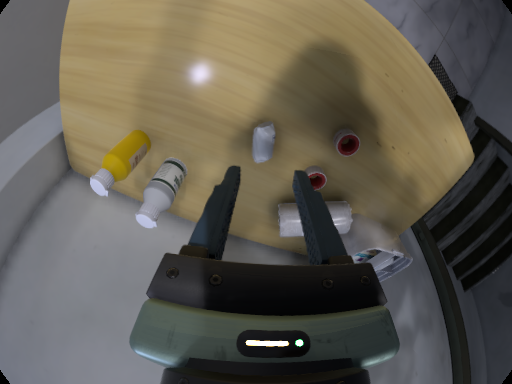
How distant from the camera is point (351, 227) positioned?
0.300 meters

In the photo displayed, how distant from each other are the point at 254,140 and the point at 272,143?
2.2 cm

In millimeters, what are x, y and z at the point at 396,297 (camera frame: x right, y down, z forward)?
(495, 372, 457)

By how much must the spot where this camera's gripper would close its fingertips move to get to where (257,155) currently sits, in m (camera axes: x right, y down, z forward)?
(-0.008, -0.030, 0.057)

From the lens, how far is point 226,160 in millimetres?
260

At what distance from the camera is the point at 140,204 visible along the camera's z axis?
0.333m

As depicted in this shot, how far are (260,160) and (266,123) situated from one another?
4.6cm

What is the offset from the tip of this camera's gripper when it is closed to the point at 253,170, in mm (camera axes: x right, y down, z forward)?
(-14, -17, 102)

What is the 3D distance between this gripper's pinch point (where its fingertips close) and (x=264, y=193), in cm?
13.2

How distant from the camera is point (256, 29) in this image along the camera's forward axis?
5.68 inches

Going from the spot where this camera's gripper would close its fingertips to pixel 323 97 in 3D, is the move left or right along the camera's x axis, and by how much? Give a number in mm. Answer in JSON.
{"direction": "right", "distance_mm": 69}

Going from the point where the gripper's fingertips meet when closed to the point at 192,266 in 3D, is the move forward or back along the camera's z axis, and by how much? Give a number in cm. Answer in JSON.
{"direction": "back", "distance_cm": 10.9}

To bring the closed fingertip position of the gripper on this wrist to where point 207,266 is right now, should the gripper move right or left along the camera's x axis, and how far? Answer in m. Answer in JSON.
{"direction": "left", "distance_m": 0.027}

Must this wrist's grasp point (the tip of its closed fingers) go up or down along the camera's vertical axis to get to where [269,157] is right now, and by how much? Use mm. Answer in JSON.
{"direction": "up", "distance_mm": 28}

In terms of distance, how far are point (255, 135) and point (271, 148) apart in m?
0.025

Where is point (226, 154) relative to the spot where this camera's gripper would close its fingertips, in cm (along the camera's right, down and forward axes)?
(-5.1, -3.8, 8.6)

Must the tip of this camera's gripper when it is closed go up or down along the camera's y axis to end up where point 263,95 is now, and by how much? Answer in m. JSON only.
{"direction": "up", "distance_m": 0.097}

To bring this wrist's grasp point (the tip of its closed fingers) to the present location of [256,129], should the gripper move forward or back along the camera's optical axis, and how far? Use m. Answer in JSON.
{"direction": "forward", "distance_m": 0.039}

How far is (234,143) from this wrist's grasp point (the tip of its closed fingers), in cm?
9.7

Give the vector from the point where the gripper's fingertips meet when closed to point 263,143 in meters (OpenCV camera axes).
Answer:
(-0.001, -0.042, 0.044)
